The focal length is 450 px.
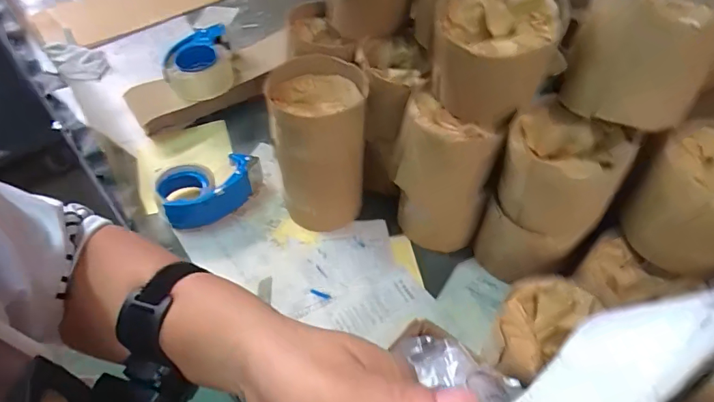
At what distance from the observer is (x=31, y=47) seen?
38.05 inches

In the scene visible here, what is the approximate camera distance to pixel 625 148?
46.1 cm

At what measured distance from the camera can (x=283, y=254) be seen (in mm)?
638

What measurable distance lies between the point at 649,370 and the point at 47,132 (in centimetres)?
192.2

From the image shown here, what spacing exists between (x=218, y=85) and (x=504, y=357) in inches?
24.51

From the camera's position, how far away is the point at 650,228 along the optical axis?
478mm

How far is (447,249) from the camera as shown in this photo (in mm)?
647

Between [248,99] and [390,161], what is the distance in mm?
373

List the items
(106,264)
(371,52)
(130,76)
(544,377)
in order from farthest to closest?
(130,76) > (371,52) > (544,377) > (106,264)

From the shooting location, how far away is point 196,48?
814mm

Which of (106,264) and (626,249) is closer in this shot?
(106,264)

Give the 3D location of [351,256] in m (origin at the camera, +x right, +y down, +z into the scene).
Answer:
(-0.008, 0.079, 0.645)

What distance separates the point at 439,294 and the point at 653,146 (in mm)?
288

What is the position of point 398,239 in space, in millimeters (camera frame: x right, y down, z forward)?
(58, 54, 653)

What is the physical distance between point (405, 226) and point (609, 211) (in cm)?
24.6

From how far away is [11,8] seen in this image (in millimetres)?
1190

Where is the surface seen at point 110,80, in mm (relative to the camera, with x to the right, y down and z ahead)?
(-524, -257, 931)

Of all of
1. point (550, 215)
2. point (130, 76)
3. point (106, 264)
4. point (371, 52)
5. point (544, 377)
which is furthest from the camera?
point (130, 76)

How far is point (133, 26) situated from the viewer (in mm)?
1019

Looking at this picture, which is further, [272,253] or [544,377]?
[272,253]

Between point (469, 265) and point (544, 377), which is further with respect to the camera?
point (469, 265)

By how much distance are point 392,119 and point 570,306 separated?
0.31 meters

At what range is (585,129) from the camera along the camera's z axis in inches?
19.52
